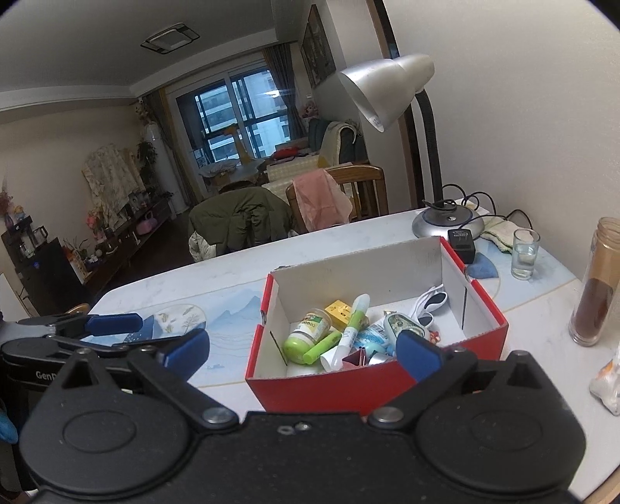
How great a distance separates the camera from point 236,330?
0.535 m

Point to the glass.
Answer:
[525, 254]

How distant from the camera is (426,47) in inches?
28.33

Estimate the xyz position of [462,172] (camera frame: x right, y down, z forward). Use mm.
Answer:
(544, -318, 852)

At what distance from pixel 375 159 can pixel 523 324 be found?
6.709 feet

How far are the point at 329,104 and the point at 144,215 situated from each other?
3.068m

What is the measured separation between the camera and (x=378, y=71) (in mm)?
399

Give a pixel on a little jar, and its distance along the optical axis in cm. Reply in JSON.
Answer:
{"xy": [307, 335], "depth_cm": 41.1}

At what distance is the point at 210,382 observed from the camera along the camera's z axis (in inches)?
17.08

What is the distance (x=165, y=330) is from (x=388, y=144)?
2103 mm

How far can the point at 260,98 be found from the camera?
4.379m

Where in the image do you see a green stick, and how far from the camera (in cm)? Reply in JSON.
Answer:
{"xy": [325, 348], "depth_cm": 40.8}

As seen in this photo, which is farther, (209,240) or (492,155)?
(209,240)

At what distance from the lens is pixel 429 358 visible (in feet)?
0.309

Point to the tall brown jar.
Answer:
(593,287)

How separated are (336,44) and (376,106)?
2.038m

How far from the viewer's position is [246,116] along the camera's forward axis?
452.8cm

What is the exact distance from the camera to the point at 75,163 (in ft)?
8.528

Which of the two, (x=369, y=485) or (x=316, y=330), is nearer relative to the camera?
(x=369, y=485)

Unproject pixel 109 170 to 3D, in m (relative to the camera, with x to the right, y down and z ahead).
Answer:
(-2.758, -1.343, 3.241)

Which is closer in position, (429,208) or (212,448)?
(212,448)
